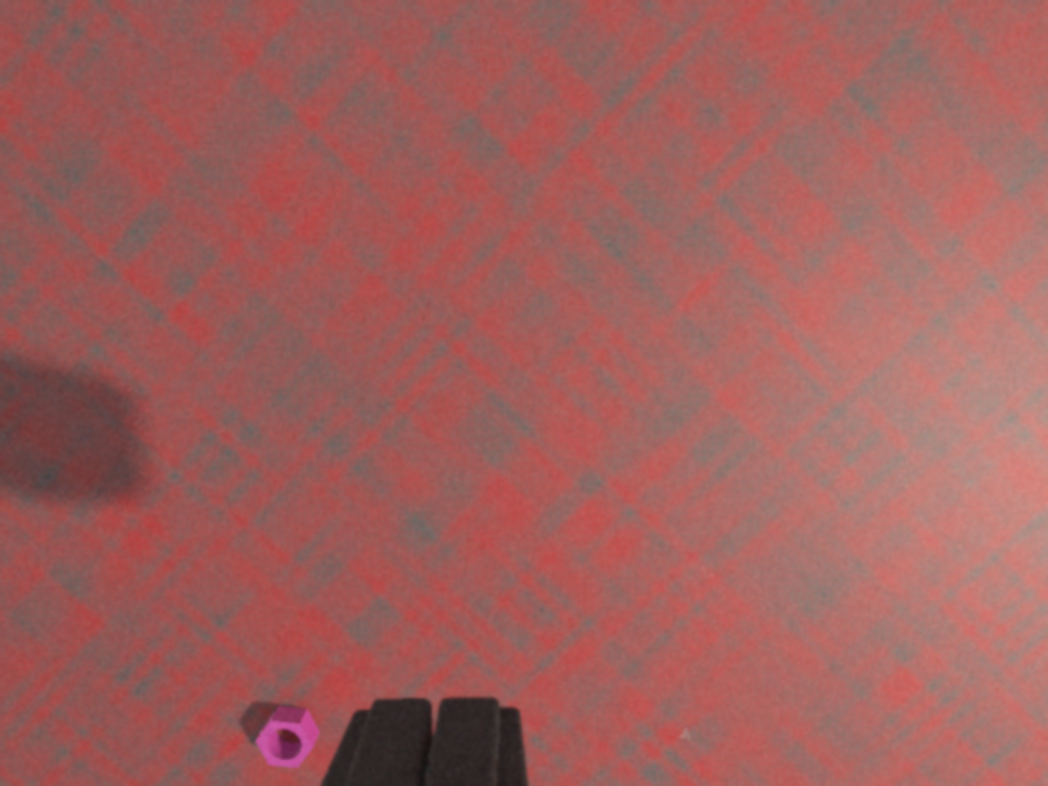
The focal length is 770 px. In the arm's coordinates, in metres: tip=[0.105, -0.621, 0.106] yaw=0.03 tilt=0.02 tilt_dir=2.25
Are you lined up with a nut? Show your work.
Nut: pixel (280, 747)
Spot straight below the gripper: (482, 538)
Offset right in the image ≈ -0.041 m
Offset up in the image ≈ -0.042 m
Image right, in the arm's axes = (cos(yaw), sin(yaw)) = (cos(0.03), sin(0.03)) = (1.000, 0.030)
Image up, in the arm's axes = (-sin(yaw), cos(yaw)) = (-0.030, 1.000)
Move = offset right × image right + offset up × image up = -0.041 × (1.000, 0.030) + (-0.042) × (-0.030, 1.000) = (-0.040, -0.043) m
New position = tip + move = (0.105, -0.621) + (-0.040, -0.043) = (0.065, -0.664) m
Length of the move = √((-0.040)² + (-0.043)²) = 0.059 m
Lined up (within 0.02 m)? 0.059 ≥ 0.02, so no
